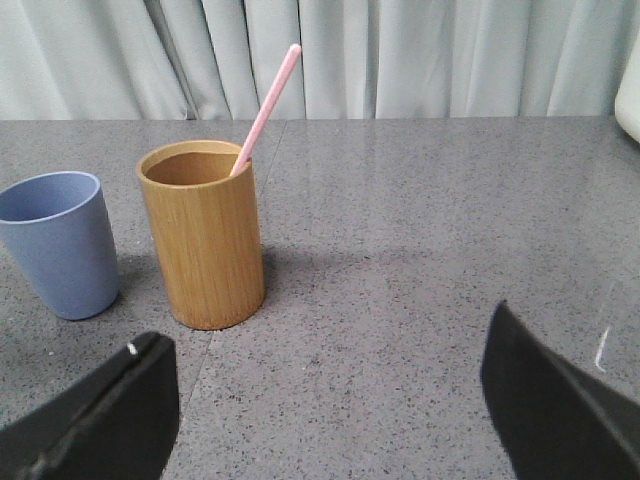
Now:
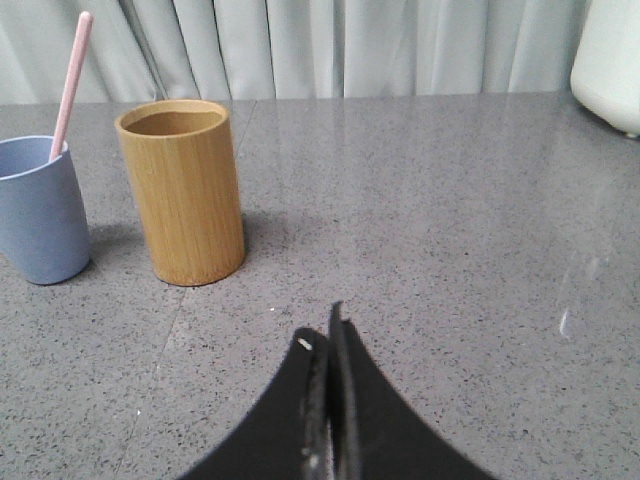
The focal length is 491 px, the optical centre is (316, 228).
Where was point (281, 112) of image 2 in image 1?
[312, 134]
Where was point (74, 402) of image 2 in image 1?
hidden
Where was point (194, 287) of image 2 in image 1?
[220, 330]
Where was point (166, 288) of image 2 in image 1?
[192, 329]
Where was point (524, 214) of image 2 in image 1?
[566, 256]
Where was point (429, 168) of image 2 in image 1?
[464, 200]
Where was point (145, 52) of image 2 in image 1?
[177, 71]
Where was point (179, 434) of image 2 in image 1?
out of view
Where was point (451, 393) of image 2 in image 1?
[490, 465]
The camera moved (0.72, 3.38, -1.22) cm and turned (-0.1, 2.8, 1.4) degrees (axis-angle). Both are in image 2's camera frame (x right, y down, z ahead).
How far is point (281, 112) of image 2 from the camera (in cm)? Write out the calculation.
Same point in image 1: (312, 134)
Lens distortion: small
With the camera's turn undone = (312, 134) rotated by (0.1, -2.8, -1.4) degrees = (286, 133)
Disparity in y = 133 - 112 = 21 px
Pixels from centre = 133 - 228 = -95 px
Depth = (focal length * move down - pixels from centre * move ahead) / disparity = (491 * 3.38 - (-95) * (-1.22)) / 21 = (1659.58 - 115.9) / 21 = 1543.68 / 21 = 73.5 cm
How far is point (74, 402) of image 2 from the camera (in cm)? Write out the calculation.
Same point in image 1: hidden, so can't triangulate
Depth ~ 31.5 cm
